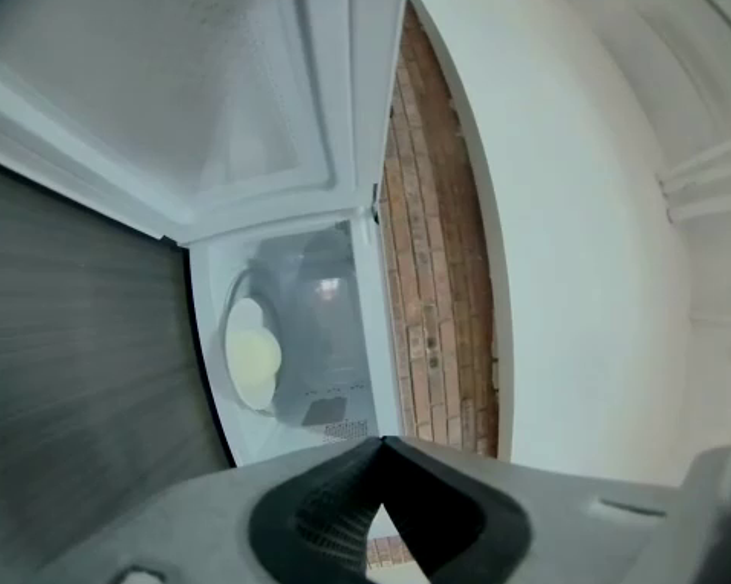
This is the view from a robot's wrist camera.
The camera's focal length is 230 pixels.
measured distance the surface at (312, 277) to the surface at (387, 236)	34.1 cm
measured distance the surface at (505, 439) to the surface at (344, 340)	69.0 cm
measured distance the surface at (253, 173) to the surface at (462, 332)	74.6 cm
distance camera to the surface at (253, 173)	18.1 cm
the surface at (505, 439) distance from viewpoint	62.9 cm
camera range to the surface at (312, 277)	52.3 cm
distant one of the surface at (344, 340), the surface at (441, 214)	the surface at (441, 214)
the surface at (462, 332) distance from lens	74.4 cm
